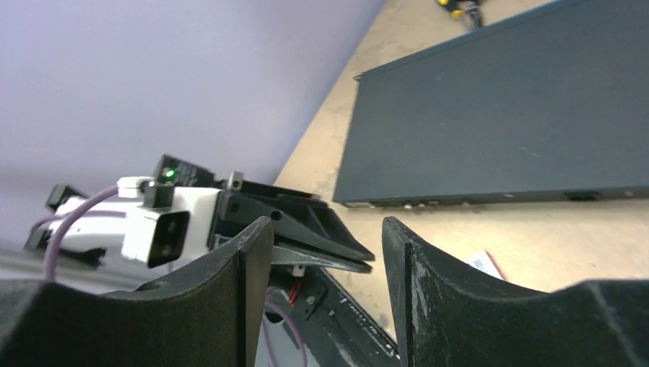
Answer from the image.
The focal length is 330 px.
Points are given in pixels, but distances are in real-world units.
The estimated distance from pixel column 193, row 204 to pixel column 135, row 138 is fifty-two centimetres.
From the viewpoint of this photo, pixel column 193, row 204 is twenty-six centimetres away.
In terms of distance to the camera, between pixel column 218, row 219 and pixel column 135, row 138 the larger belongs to pixel column 135, row 138.
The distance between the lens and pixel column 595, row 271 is thirty-five centimetres.
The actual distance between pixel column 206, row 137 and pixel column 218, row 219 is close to fifty-four centimetres.
